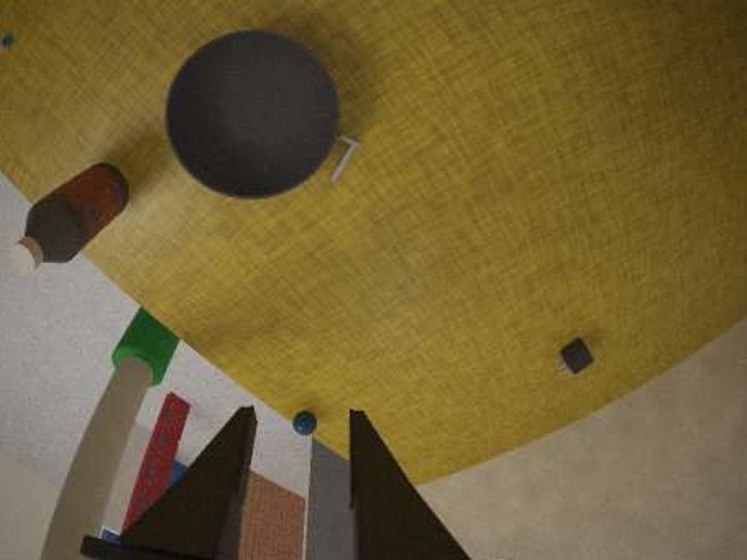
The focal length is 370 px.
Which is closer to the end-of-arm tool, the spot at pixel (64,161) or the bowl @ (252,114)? bowl @ (252,114)
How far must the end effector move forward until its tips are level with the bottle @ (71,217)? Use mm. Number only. 190
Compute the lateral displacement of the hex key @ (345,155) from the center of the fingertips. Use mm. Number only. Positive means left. -14
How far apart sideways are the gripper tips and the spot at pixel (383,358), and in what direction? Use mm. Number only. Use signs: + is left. -68
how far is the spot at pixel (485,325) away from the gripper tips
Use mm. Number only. 416
